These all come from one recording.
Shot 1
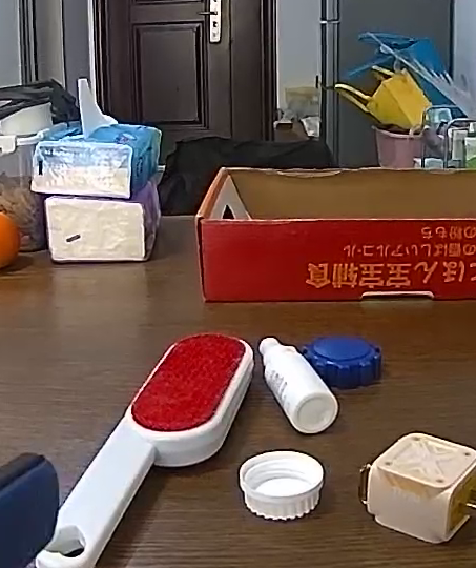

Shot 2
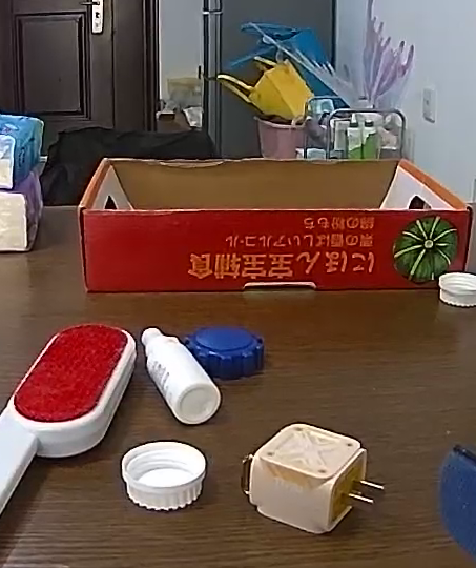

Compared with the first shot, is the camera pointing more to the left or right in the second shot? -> right
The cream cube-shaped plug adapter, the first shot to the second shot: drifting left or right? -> left
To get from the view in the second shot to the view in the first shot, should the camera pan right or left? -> left
